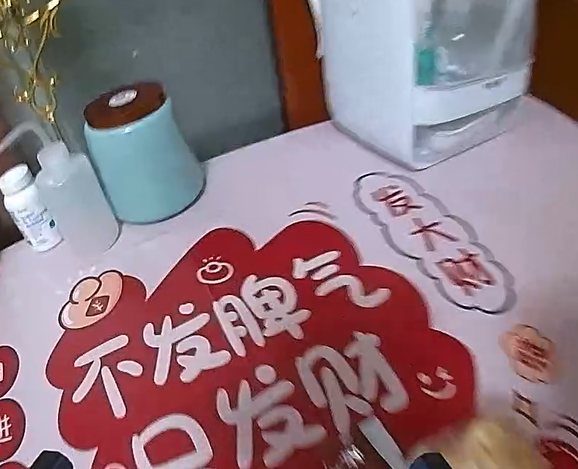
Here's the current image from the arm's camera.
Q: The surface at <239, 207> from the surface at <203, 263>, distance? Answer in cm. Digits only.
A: 8.9
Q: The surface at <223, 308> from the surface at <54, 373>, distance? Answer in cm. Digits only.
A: 16.5
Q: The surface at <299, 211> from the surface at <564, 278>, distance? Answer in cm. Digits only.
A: 28.1
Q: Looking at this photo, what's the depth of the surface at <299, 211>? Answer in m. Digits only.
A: 0.477
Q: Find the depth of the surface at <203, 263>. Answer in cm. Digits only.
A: 43.2
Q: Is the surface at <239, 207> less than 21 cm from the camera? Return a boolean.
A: False
